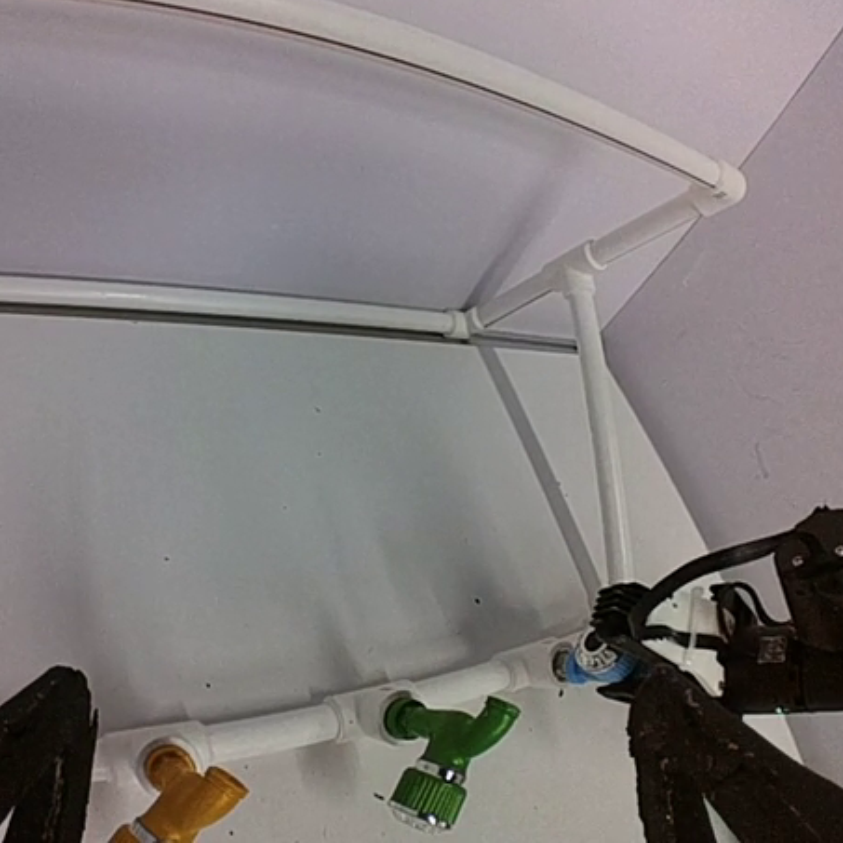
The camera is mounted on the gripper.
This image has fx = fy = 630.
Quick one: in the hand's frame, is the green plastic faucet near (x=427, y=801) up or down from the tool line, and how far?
Move 23.2 cm down.
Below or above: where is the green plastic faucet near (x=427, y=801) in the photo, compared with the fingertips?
The green plastic faucet near (x=427, y=801) appears below the fingertips in the photo.
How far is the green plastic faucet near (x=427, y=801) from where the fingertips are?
I estimate 25.4 cm.
